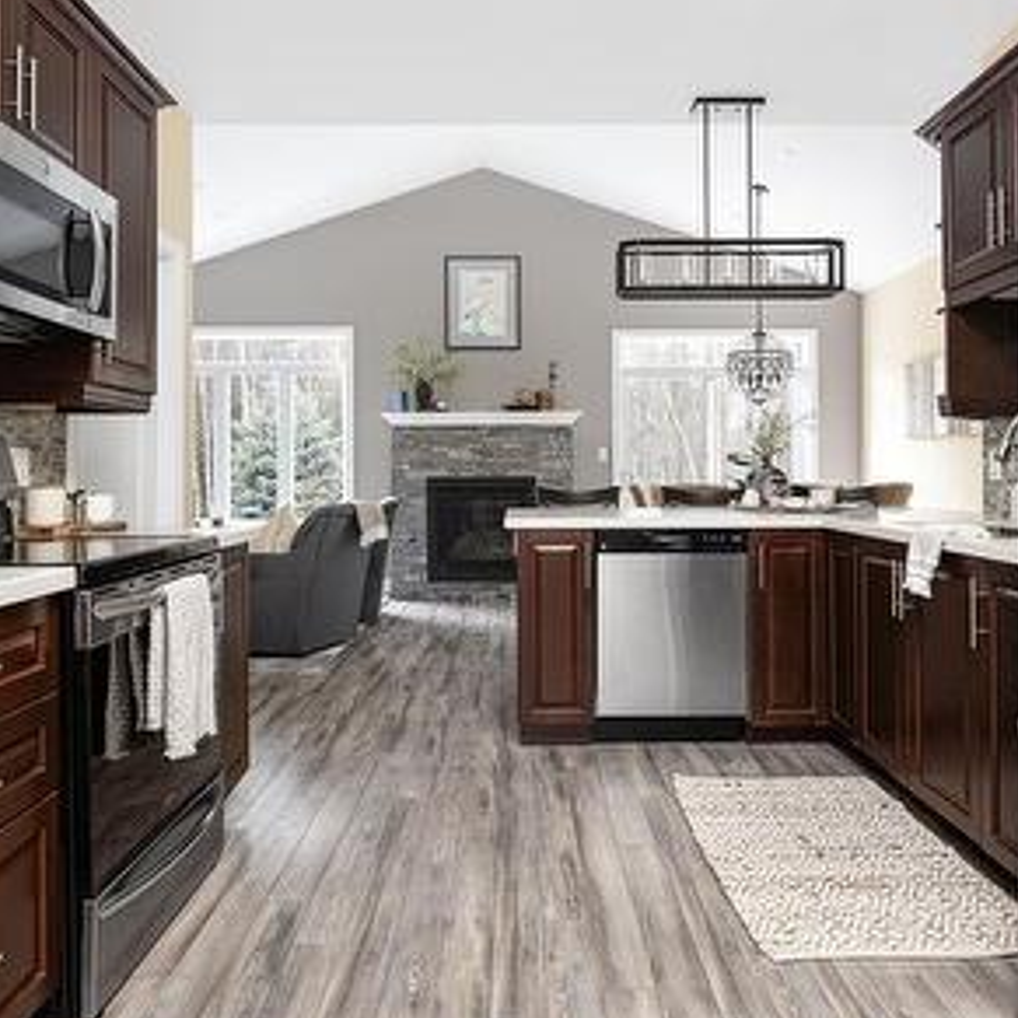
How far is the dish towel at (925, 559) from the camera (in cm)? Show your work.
Endpoints: (928, 528), (919, 598)
True span ≈ 20.0 cm
Span in pixels = √((928 − 919)² + (598 − 528)²) = 71 px
Focal length ≈ 990 px
Distance = focal length × true span ÷ span in pixels = 990 × 20.0 ÷ 71 = 278.9 cm
